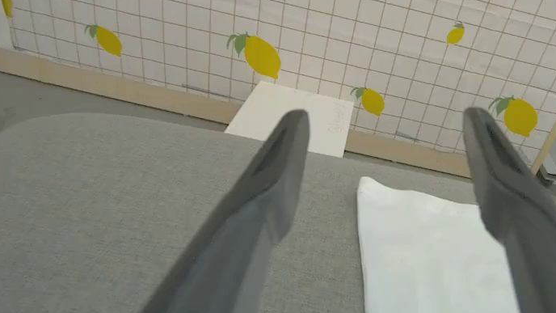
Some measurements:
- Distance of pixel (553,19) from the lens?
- Approx. 66.3 cm
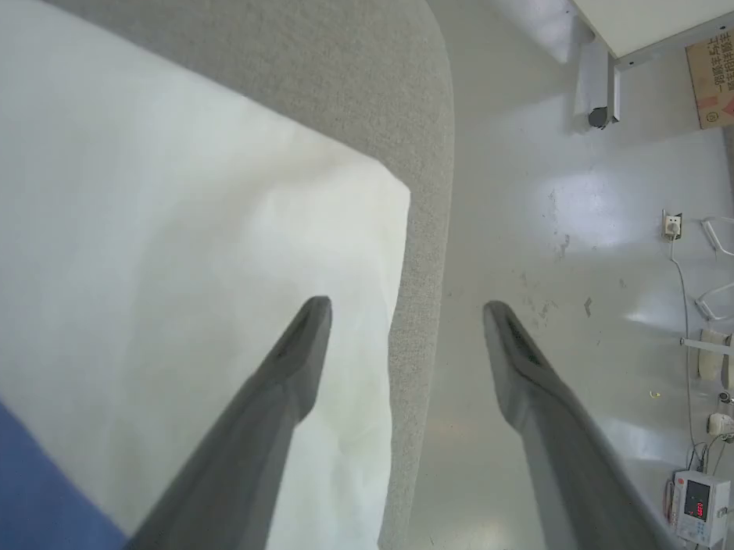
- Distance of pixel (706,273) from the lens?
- Approx. 172.2 cm
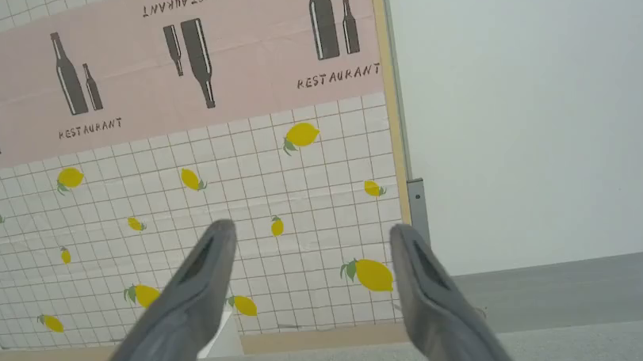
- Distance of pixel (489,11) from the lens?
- Approx. 93.1 cm
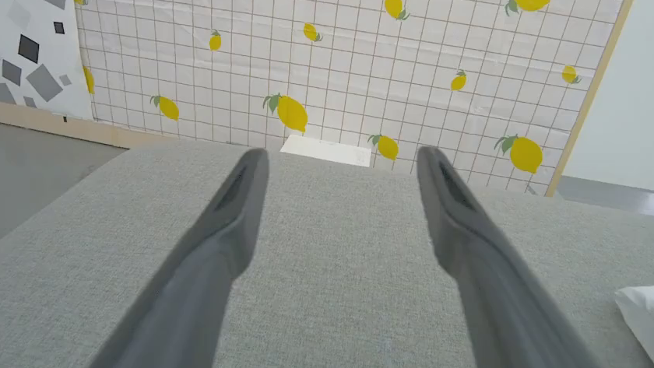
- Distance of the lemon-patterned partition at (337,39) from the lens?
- Approx. 86.8 cm
